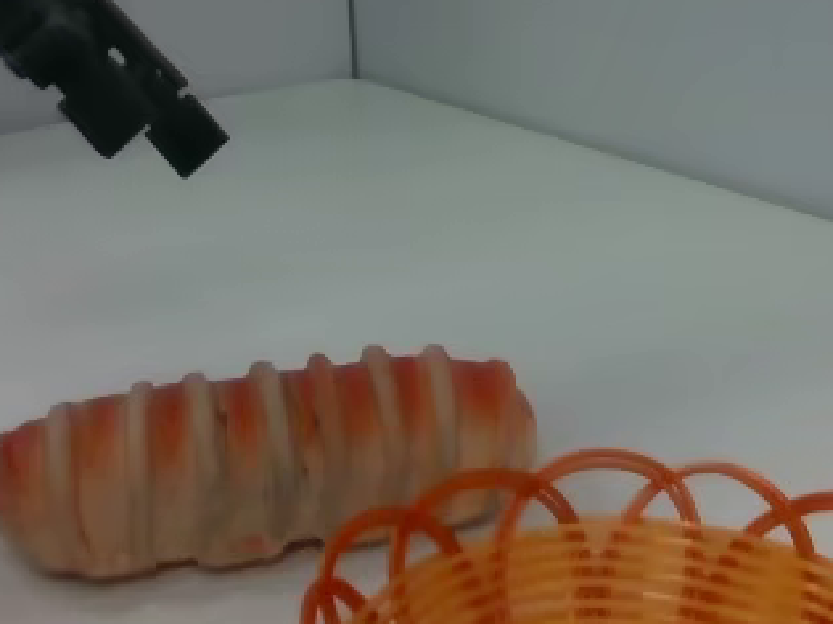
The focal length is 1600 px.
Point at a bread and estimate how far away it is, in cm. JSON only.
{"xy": [207, 471], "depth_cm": 40.1}
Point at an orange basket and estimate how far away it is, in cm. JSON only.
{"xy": [625, 614], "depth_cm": 34.3}
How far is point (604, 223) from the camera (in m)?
0.685
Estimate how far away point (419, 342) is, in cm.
55.9
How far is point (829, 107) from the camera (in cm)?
66.9
